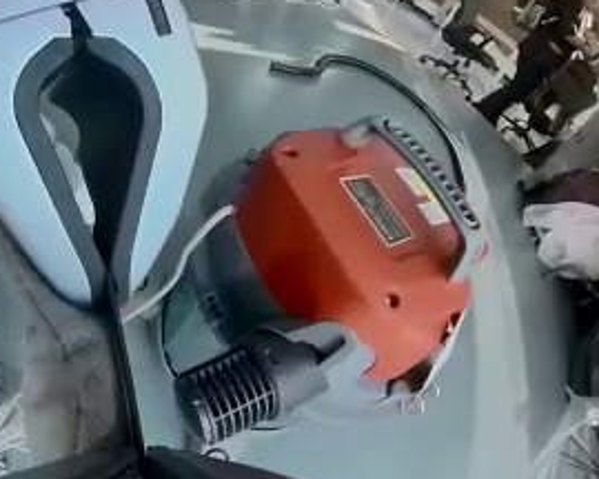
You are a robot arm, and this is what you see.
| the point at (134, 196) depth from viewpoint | 0.114 m. |
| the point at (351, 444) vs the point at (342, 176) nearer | The point at (342, 176). |
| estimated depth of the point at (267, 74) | 1.288 m. |
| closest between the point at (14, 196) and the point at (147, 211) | The point at (14, 196). |
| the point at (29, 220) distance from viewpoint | 0.086 m. |
